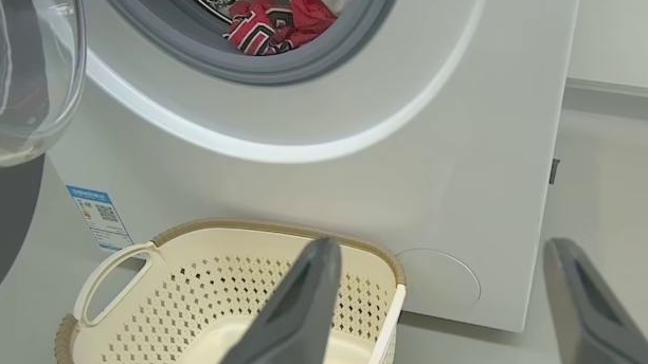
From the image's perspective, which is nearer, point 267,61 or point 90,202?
point 267,61

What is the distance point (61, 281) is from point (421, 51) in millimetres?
572

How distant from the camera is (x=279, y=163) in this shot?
0.518 metres

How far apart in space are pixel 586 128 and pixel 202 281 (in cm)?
72.9

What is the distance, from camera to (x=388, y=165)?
0.469 metres

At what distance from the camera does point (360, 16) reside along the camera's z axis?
1.359ft

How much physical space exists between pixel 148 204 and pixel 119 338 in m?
0.165

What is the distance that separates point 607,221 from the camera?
710mm

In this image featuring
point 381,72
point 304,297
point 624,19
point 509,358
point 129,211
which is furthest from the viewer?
point 624,19

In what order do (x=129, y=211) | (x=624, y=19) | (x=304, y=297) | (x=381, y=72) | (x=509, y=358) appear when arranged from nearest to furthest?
(x=304, y=297) < (x=381, y=72) < (x=509, y=358) < (x=129, y=211) < (x=624, y=19)

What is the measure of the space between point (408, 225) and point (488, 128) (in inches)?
5.44

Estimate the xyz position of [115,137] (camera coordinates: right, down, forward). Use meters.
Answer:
(-0.211, -0.046, 0.585)

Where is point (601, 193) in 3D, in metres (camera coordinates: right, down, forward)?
(0.436, 0.016, 0.765)

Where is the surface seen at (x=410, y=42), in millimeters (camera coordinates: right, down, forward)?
(68, -110, 413)

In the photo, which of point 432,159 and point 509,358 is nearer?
point 432,159

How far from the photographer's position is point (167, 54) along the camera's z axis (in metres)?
0.520

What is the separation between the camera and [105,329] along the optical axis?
50.1cm

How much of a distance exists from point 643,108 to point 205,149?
0.860m

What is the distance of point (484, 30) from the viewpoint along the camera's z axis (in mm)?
365

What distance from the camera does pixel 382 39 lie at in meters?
0.423

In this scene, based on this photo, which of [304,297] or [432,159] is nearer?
[304,297]

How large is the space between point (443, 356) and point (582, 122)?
613 millimetres

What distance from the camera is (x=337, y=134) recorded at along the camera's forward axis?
0.492 meters
